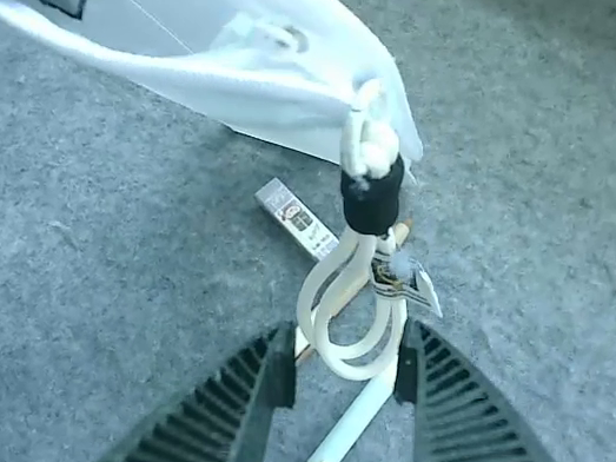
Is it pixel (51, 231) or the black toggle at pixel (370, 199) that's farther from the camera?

pixel (51, 231)

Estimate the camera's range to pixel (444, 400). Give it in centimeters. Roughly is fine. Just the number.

10

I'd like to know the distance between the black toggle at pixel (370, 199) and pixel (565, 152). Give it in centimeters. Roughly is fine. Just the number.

21

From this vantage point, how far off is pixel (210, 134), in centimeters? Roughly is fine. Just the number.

33

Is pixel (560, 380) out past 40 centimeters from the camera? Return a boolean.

False

